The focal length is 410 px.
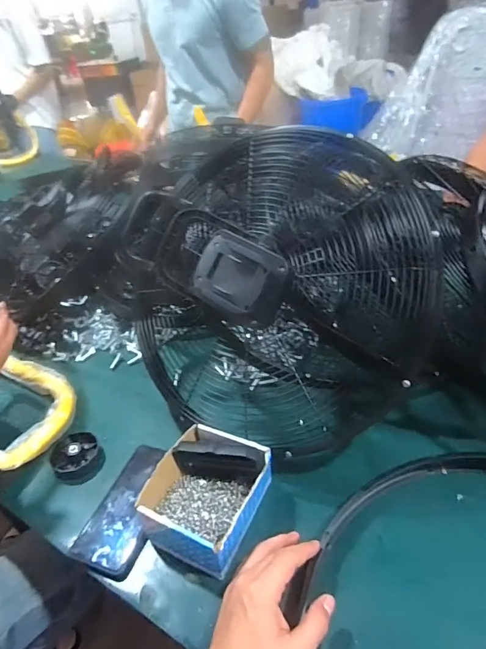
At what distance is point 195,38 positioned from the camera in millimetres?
1386

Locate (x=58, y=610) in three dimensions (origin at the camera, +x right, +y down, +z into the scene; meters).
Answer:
(-0.294, 0.455, 0.650)

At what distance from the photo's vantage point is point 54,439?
0.607m

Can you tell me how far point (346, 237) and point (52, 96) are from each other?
2.293 metres

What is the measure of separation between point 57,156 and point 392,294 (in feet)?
7.632

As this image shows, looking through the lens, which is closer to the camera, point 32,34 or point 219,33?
point 219,33

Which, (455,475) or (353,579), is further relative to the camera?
(455,475)

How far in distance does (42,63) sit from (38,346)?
1.981m

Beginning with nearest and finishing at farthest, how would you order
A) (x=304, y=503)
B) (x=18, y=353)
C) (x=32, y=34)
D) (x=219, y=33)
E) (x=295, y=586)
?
(x=295, y=586) < (x=304, y=503) < (x=18, y=353) < (x=219, y=33) < (x=32, y=34)

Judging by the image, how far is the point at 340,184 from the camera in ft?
1.961

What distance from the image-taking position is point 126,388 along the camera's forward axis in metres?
0.711

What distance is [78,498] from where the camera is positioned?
543 mm

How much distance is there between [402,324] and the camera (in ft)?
1.698

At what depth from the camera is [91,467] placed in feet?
1.899

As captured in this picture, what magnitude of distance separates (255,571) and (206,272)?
0.328 metres

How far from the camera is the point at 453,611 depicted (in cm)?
40.5

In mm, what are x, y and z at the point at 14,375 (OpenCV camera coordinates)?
(-407, 91, 726)

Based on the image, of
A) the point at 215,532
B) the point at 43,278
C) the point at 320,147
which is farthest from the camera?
the point at 43,278

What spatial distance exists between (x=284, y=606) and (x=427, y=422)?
0.315m

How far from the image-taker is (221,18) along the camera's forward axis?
132.2 cm

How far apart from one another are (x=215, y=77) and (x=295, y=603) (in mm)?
1586

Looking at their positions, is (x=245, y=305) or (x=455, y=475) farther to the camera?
(x=455, y=475)

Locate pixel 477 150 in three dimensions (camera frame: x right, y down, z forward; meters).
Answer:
(0.704, -0.524, 1.227)
